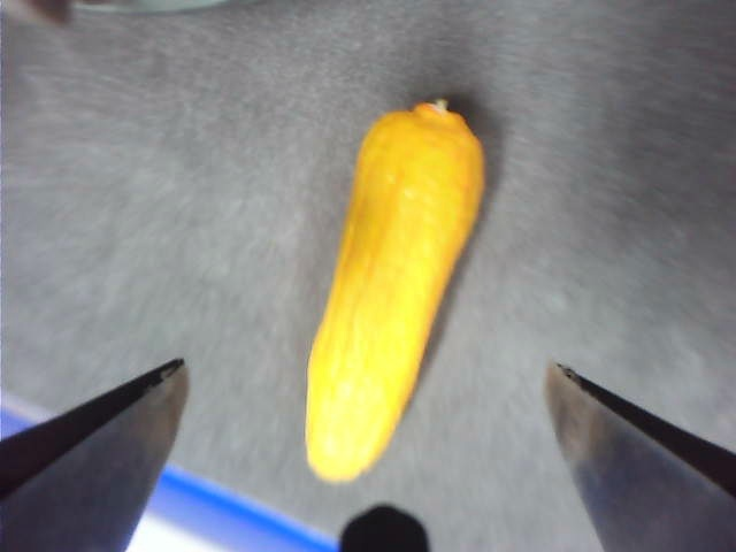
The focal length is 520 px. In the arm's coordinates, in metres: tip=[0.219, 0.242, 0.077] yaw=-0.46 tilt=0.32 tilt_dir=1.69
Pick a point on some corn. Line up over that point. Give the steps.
Corn: at (391, 289)
Going straight down, the gripper lands at: (395, 341)
Gap right in the image ≈ -0.002 m
Gap up in the image ≈ 0.017 m
Image right, in the arm's axes = (cos(yaw), sin(yaw)) = (cos(-0.46), sin(-0.46)) = (0.896, -0.444)
Image up, in the arm's axes = (-sin(yaw), cos(yaw)) = (0.444, 0.896)
Move = gap right × image right + gap up × image up = -0.002 × (0.896, -0.444) + 0.017 × (0.444, 0.896) = (0.006, 0.016) m
New position = tip + move = (0.219, 0.242) + (0.006, 0.016) = (0.225, 0.258) m
Distance to move = √(0.006² + 0.016²) = 0.017 m
Lined up to begin with (within 0.02 m)? 0.017 < 0.02, so yes
